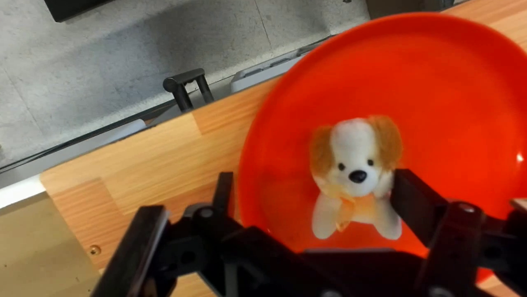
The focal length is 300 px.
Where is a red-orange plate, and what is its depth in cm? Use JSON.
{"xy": [423, 68], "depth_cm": 15.5}
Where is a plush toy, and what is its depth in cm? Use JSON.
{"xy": [355, 147], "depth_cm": 15.8}
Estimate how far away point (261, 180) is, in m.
0.183
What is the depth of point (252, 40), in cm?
69.3
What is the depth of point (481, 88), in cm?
15.4
